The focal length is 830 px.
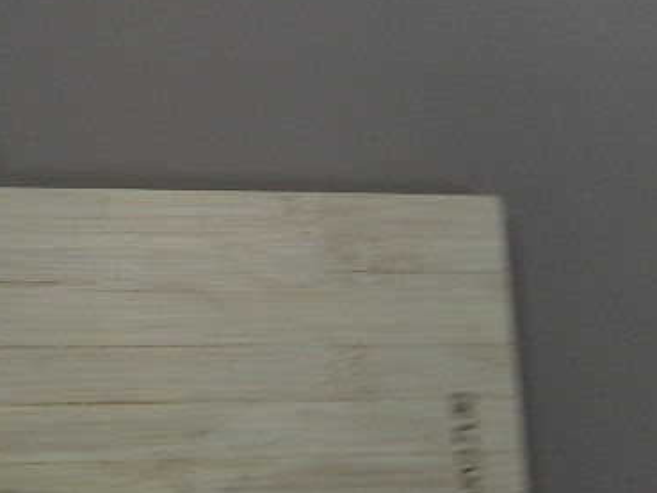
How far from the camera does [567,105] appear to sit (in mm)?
386

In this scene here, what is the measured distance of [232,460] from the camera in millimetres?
332

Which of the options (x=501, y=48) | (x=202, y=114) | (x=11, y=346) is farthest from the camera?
(x=501, y=48)

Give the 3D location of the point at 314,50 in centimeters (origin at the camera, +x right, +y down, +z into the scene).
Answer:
(-0.6, -8.8, 37.0)

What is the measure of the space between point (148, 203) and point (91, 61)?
0.071 metres

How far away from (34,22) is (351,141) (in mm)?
147

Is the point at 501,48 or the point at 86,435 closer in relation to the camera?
the point at 86,435

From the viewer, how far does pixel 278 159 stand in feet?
1.190

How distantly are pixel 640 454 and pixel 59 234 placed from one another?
0.877 feet

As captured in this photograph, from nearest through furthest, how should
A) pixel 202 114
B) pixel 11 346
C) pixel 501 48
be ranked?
pixel 11 346 → pixel 202 114 → pixel 501 48

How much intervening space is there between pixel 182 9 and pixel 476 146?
145 millimetres

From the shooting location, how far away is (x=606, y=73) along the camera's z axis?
390 mm

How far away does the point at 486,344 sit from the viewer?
35.3 cm

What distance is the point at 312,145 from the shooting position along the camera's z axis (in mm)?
366

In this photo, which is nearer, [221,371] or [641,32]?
[221,371]

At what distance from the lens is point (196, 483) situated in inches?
12.96

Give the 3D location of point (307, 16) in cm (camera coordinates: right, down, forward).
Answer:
(-1.0, -10.4, 37.2)

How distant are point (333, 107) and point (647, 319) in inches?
6.71

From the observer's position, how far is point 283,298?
1.121 ft

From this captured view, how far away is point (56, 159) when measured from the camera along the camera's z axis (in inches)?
13.68

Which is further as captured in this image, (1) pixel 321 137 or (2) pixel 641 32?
(2) pixel 641 32

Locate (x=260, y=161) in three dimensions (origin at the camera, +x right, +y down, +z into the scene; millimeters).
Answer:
(-30, -38, 361)

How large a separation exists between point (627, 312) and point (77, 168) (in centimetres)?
25.1
